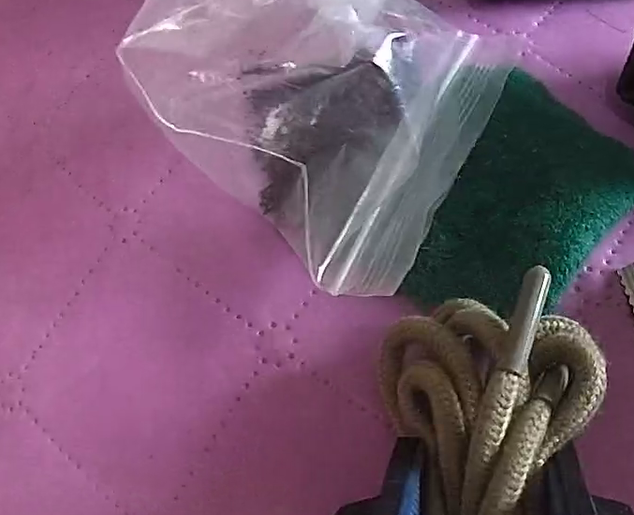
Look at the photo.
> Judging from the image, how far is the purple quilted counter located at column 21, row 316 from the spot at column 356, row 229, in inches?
roughly 4.2 inches
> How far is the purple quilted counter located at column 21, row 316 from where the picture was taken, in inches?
roughly 6.3 inches
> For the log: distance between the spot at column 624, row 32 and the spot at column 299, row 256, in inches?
roughly 5.3 inches
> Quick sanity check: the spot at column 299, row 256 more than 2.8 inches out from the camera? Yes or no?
yes
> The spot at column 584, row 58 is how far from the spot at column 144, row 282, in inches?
roughly 5.9 inches
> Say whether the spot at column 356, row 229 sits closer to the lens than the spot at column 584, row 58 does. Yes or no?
yes
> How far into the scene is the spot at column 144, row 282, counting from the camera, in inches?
roughly 6.2 inches
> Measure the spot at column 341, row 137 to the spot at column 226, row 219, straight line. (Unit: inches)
roughly 1.7 inches
